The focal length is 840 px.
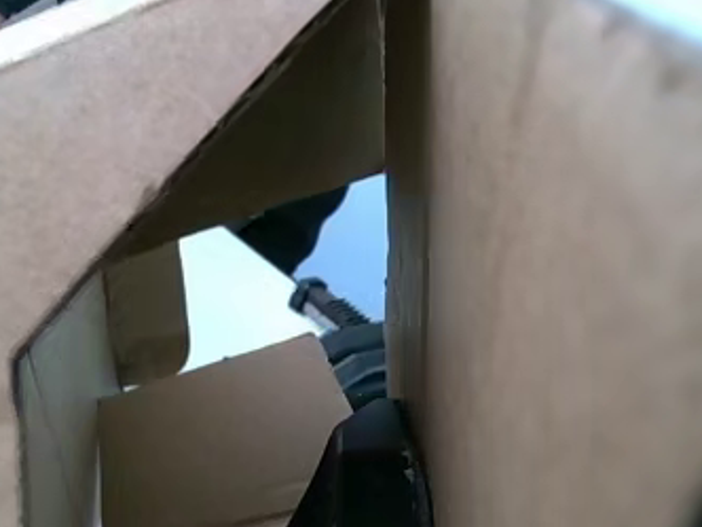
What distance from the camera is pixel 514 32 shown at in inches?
2.07

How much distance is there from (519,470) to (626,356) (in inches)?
0.74

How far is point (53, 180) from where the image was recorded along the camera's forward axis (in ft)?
0.166

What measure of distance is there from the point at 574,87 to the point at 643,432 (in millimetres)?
18

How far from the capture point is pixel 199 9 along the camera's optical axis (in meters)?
0.052

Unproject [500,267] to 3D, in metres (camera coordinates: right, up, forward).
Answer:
(0.010, 0.000, 0.059)

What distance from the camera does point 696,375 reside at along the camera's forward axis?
34 mm

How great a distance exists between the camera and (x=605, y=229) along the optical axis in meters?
0.041

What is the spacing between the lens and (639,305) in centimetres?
3.7

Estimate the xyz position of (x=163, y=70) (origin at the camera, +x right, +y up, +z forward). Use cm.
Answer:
(-1.1, 1.1, 5.1)

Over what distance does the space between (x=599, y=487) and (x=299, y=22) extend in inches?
1.33

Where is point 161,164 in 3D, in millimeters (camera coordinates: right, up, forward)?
(-11, 6, 51)

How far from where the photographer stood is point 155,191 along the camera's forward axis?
0.167 ft

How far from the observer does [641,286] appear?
0.122ft

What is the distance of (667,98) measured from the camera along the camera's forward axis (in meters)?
0.037
